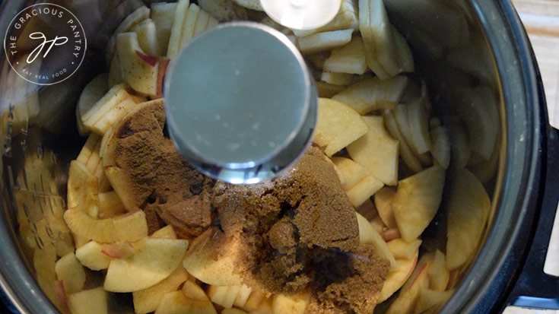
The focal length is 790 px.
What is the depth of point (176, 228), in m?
0.432
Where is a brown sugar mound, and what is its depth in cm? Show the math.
Pixel: (287, 223)
Endpoints: (239, 255), (341, 188)
Span in the image = √((341 − 239)² + (255 − 188)²) = 122 px
True span ≈ 6.5 cm
Distance = focal length × true span / span in the image = 790 × 6.5 / 122 = 42.1 cm
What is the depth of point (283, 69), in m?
0.363
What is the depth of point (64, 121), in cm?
46.6
